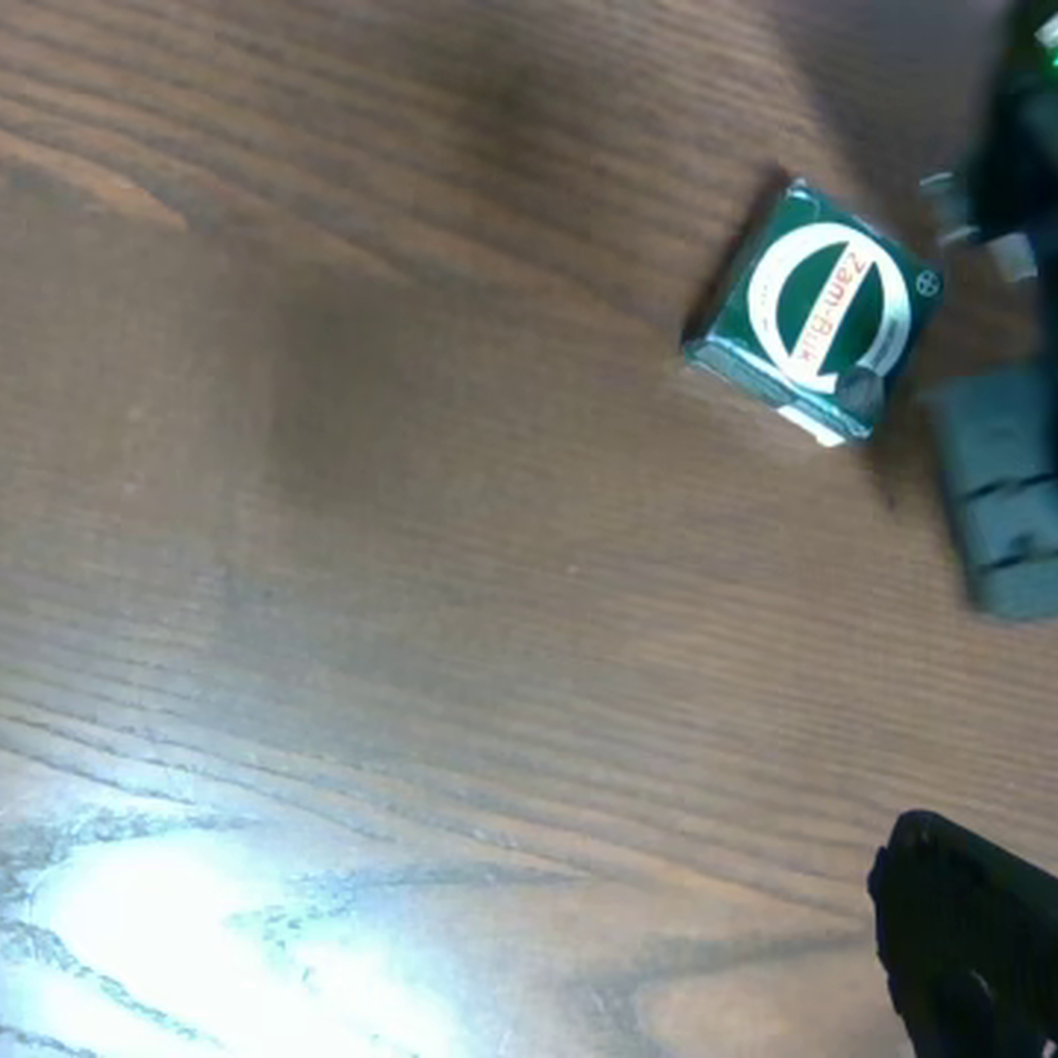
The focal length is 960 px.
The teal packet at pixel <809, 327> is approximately 7 centimetres in width.
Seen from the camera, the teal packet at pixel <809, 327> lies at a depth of 31 centimetres.
